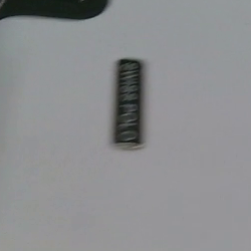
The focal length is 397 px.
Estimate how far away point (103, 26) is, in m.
0.23
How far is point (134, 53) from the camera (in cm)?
22.5
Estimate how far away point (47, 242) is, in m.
0.17
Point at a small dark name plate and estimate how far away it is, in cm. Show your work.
Pixel: (128, 102)
Edge pixels: (116, 102), (140, 102)
Apparent span = 140 − 116 = 24 px
True span ≈ 1.3 cm
Distance = focal length × true span ÷ apparent span = 397 × 1.3 ÷ 24 = 21.5 cm
